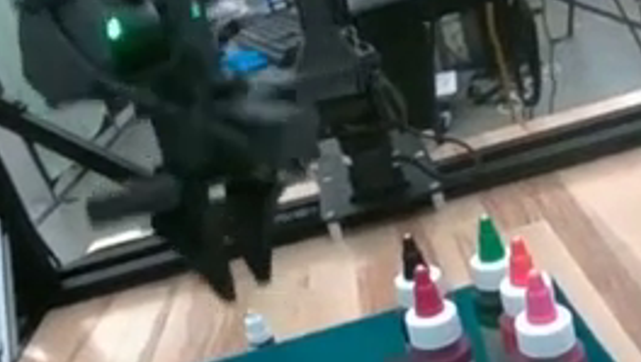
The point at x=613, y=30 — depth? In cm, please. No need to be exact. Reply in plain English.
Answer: Seen from the camera, the point at x=613, y=30 lies at a depth of 420 cm.
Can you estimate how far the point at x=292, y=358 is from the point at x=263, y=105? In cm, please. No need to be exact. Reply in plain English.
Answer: The real-world distance between the point at x=263, y=105 and the point at x=292, y=358 is approximately 17 cm.
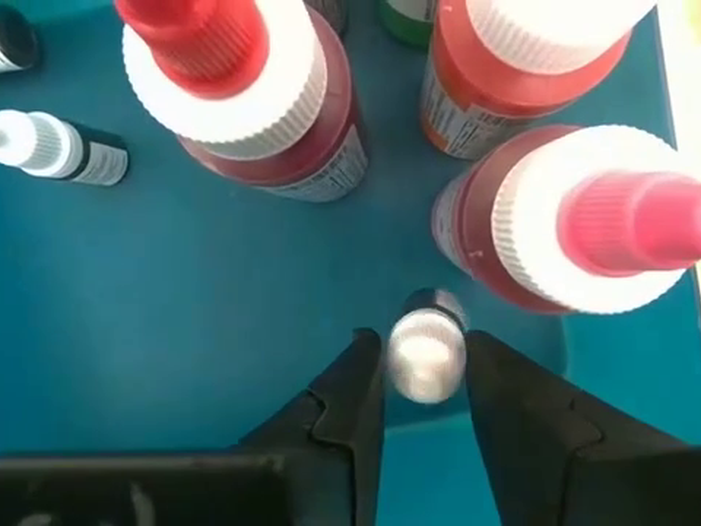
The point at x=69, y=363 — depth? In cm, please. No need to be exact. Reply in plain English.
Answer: Seen from the camera, the point at x=69, y=363 lies at a depth of 18 cm.
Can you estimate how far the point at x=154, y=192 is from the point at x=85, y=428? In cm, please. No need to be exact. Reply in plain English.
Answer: The real-world distance between the point at x=85, y=428 and the point at x=154, y=192 is approximately 9 cm.
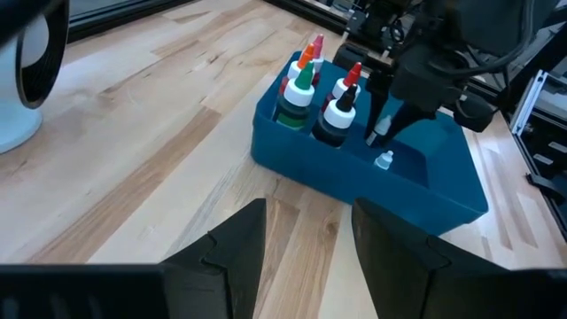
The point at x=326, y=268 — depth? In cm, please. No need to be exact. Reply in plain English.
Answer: Seen from the camera, the point at x=326, y=268 lies at a depth of 26 cm.
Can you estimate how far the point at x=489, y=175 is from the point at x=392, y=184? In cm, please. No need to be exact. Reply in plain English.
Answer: The real-world distance between the point at x=392, y=184 and the point at x=489, y=175 is approximately 29 cm.
